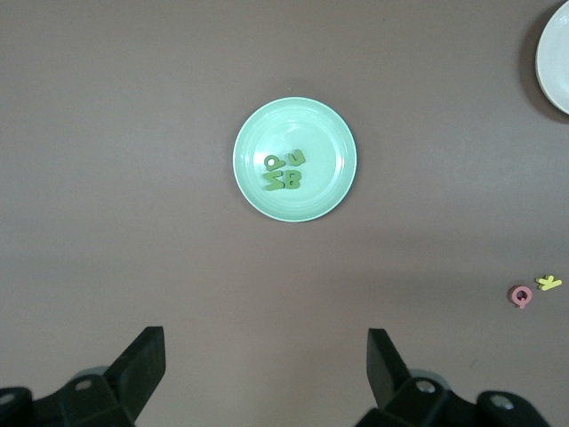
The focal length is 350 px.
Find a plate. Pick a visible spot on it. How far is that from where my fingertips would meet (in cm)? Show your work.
Where the fingertips would meet: pixel (265, 347), depth: about 16.4 cm
Plate: pixel (295, 146), depth: about 57.4 cm
Forward = object depth - fingertip depth = 57.4 - 16.4 = 41.0 cm
Right of the fingertips: about 2.4 cm
Down from the fingertips: about -18.0 cm
Distance = sqrt(forward^2 + right^2 + down^2) = sqrt(41.0^2 + 2.4^2 + (-18.0)^2) = 44.8 cm
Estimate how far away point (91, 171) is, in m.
0.60
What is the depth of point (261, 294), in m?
0.60
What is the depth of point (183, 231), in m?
0.60
